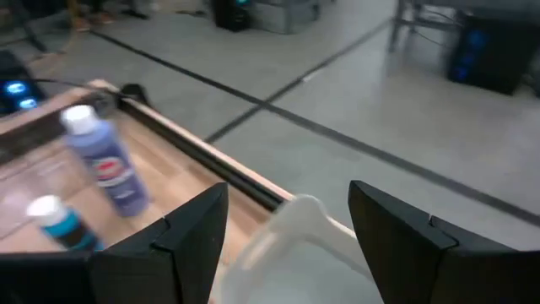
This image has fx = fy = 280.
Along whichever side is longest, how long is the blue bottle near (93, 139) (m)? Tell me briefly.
It's about 0.163 metres long.

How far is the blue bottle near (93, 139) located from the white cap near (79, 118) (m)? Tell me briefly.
Around 0.026 metres, point to point.

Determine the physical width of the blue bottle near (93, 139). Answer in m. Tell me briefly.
Around 0.045 metres, I'd say.

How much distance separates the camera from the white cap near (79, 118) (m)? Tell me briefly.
Maybe 0.294 metres.

